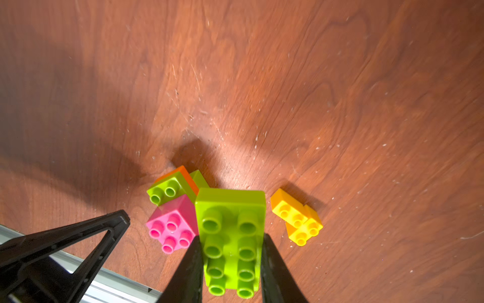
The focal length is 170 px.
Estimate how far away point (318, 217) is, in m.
0.17
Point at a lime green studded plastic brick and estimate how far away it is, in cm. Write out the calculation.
Pixel: (170, 187)
Edge pixels: (154, 204), (189, 184)
Size in pixels = sqrt((189 - 154)^2 + (204 - 184)^2) = 40 px
Physical size: about 3.2 cm
Depth = focal length * physical size / size in pixels = 170 * 3.2 / 40 = 13.6 cm
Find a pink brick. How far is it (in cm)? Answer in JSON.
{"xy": [172, 225], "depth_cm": 13.1}
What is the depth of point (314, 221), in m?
0.16
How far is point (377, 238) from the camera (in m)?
0.18
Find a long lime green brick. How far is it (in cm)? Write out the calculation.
Pixel: (231, 211)
Edge pixels: (200, 241), (261, 245)
Size in pixels = sqrt((261 - 200)^2 + (245 - 241)^2) = 61 px
Physical size: about 2.9 cm
Depth = focal length * physical size / size in pixels = 170 * 2.9 / 61 = 8.1 cm
